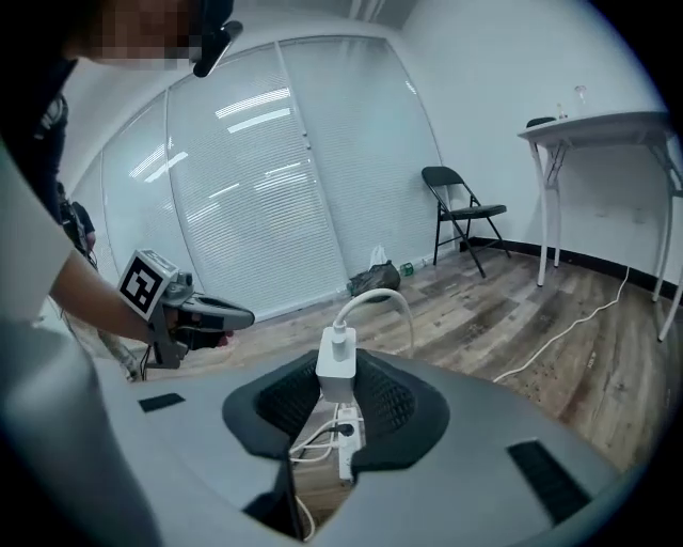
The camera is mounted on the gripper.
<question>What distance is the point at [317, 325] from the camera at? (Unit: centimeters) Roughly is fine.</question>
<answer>The camera is 94 centimeters from the point at [317, 325].</answer>
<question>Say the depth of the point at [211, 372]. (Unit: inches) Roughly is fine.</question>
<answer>Around 27 inches.</answer>
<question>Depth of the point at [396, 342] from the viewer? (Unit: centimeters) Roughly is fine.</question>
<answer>63 centimeters.</answer>
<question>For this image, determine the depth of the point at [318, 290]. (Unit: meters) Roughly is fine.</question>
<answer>1.22 meters from the camera.</answer>
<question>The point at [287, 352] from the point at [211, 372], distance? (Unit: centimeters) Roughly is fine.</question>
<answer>Somewhere around 50 centimeters.</answer>
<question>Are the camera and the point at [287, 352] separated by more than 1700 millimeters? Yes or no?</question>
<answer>No.</answer>
